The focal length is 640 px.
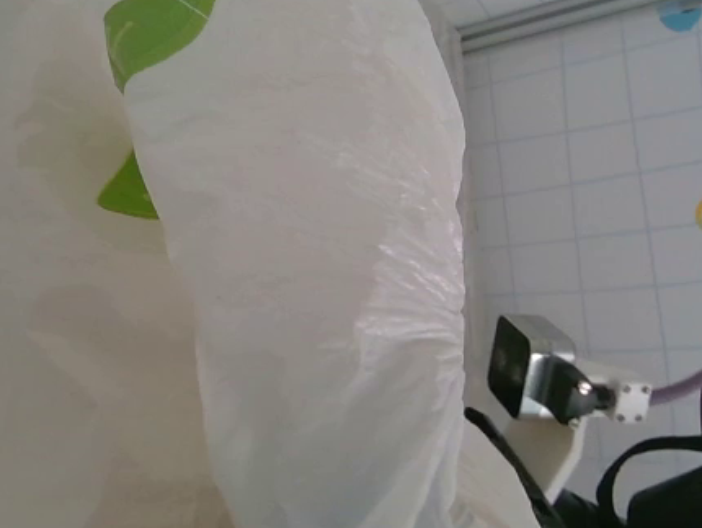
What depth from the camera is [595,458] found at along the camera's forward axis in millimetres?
810

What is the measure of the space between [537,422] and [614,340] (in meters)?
0.56

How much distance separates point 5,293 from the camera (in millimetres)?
220

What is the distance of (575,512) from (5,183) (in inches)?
11.38

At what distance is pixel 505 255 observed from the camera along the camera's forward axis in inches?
34.27

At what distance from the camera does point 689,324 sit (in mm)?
777

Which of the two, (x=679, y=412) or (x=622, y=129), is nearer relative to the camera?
(x=679, y=412)

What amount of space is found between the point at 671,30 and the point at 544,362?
2.271 feet

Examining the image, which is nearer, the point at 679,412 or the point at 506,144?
the point at 679,412

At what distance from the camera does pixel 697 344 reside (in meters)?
0.77

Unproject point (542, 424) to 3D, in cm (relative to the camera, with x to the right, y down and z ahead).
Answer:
(8.9, 7.4, 30.2)

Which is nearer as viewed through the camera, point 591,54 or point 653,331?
point 653,331

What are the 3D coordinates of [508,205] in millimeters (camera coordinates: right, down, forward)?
(213, -80, 876)

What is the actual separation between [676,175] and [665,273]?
12.1cm

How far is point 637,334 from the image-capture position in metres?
0.80

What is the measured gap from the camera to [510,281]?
864 millimetres

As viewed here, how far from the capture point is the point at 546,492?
29.5cm
